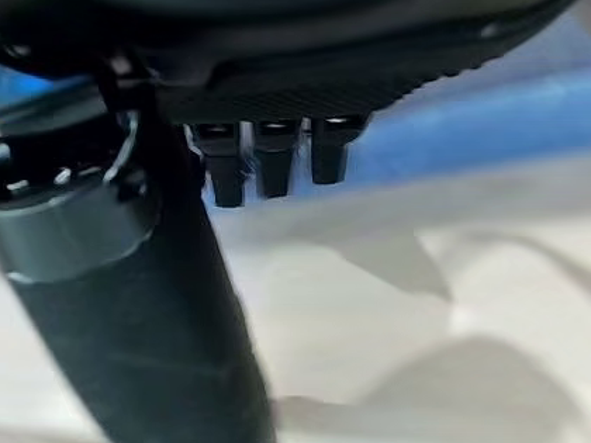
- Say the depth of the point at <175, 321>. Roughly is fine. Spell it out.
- Eight centimetres.
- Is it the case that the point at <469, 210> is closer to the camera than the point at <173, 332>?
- Nope.
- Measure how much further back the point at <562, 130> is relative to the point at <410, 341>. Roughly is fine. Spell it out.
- Four centimetres.
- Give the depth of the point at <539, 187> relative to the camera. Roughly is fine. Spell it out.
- Nineteen centimetres.
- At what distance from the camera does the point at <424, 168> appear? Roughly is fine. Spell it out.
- Nineteen centimetres.
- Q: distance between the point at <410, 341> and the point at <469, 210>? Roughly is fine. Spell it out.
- Seven centimetres.
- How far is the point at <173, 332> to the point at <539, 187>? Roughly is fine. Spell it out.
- Seventeen centimetres.
